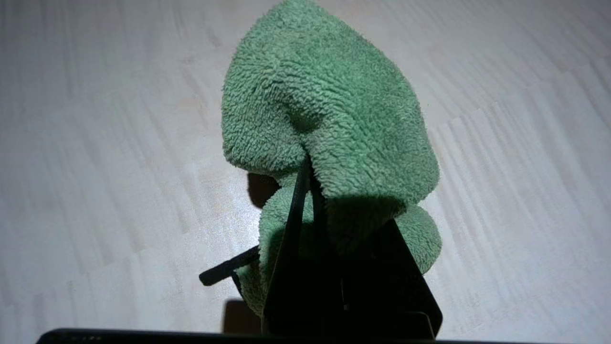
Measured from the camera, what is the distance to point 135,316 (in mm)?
196

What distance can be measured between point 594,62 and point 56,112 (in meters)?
0.448

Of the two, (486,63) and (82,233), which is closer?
(82,233)

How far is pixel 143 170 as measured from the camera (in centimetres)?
22.4

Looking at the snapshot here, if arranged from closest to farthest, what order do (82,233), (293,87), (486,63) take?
(293,87)
(82,233)
(486,63)

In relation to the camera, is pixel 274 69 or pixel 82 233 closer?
pixel 274 69

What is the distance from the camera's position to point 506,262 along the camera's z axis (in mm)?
216

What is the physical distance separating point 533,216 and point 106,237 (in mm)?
305

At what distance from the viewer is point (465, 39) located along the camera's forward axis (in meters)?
0.269

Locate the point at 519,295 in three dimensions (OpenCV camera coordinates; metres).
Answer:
(0.146, 0.082, 0.210)

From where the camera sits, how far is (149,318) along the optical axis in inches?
7.70

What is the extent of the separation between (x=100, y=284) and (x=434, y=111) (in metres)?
0.271

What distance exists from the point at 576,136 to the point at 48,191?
40.4 cm

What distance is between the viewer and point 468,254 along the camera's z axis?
0.710 ft

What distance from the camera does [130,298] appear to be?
19.8 cm

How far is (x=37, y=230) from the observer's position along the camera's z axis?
0.209m

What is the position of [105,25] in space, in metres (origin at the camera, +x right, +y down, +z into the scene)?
(-0.170, -0.127, 0.259)
